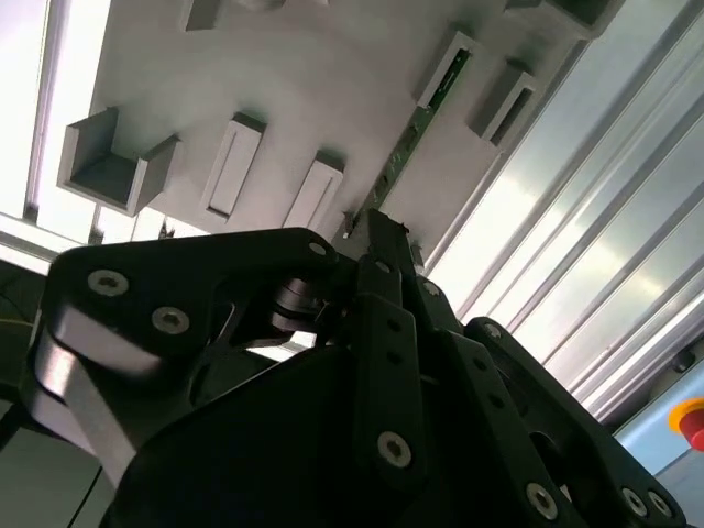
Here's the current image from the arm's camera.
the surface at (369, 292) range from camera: 0.110 m
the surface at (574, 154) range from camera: 0.248 m
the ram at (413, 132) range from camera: 0.220 m
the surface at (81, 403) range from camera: 0.072 m
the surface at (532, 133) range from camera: 0.242 m
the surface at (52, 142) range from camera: 0.245 m
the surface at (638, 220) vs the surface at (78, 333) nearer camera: the surface at (78, 333)
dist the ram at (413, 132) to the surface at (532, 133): 0.074 m
